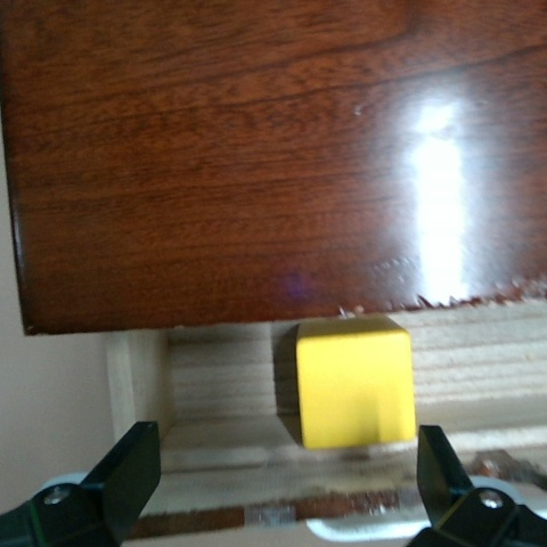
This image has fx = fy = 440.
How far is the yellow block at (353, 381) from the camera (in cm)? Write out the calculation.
Actual span ≈ 5.0 cm
Opposite edges: (299, 385), (412, 378)
Apparent span = √((412 - 299)² + (385 - 378)²) = 113 px
Depth = focal length · actual span / apparent span = 440 · 5.0 / 113 = 19.5 cm
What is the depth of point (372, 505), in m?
0.18
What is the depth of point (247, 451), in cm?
20.2
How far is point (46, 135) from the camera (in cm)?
14.6
